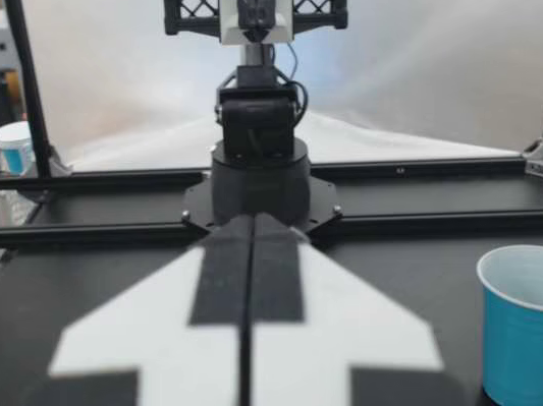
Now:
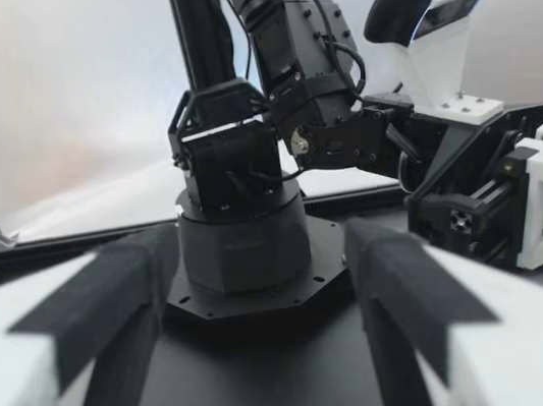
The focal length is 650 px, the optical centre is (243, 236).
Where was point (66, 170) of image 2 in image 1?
[118, 117]
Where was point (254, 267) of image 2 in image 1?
[265, 205]
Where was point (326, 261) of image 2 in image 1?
[320, 209]
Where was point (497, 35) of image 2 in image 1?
[481, 50]
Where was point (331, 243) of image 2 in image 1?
[326, 197]
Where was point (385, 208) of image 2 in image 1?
[373, 179]
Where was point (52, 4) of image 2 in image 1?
out of view
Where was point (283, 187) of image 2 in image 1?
[294, 148]
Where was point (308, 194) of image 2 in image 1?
[312, 161]
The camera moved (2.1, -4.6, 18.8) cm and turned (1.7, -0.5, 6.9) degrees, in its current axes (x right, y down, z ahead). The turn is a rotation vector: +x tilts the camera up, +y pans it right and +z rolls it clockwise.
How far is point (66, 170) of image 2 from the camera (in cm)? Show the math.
Same point in image 1: (118, 117)
Lens distortion: small
Corrected for the turn = (118, 117) rotated by (-1.7, 0.5, -6.9) degrees = (112, 152)
Disparity in x = 112 - 66 = 46 px
Pixels from centre = 112 - 243 = -131 px
Depth = (focal length × move right - pixels from centre × move ahead) / disparity = (650 × 2.1 - (-131) × 18.8) / 46 = (1365 - (-2462.8)) / 46 = 3827.8 / 46 = 83.2 cm
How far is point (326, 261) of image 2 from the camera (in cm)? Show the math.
Same point in image 1: (320, 209)
Lens distortion: small
Corrected for the turn = (320, 209) rotated by (-1.7, 0.5, -6.9) degrees = (323, 219)
Disparity in y = 219 - 261 = -42 px
Pixels from centre = 219 - 236 = -17 px
Depth = (focal length × move down - pixels from centre × move ahead) / disparity = (650 × (-4.6) - (-17) × 18.8) / (-42) = (-2990 - (-319.6)) / (-42) = -2670.4 / (-42) = 63.6 cm
